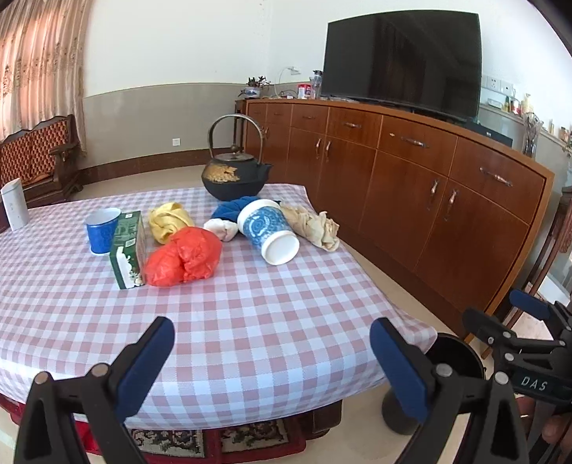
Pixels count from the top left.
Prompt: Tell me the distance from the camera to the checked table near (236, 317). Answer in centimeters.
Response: 24.4 cm

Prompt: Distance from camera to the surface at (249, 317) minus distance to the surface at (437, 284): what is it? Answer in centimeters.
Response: -61.5 cm

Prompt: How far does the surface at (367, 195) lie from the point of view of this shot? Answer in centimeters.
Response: 114.0 cm

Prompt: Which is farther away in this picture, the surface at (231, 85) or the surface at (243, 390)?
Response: the surface at (231, 85)

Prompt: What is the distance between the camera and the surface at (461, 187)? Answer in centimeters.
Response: 71.8 cm

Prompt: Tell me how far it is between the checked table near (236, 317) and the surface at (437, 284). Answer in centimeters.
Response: 94.5 cm

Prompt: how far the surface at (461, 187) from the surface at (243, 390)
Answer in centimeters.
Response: 93.8 cm

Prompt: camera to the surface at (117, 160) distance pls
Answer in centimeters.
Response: 205.5 cm

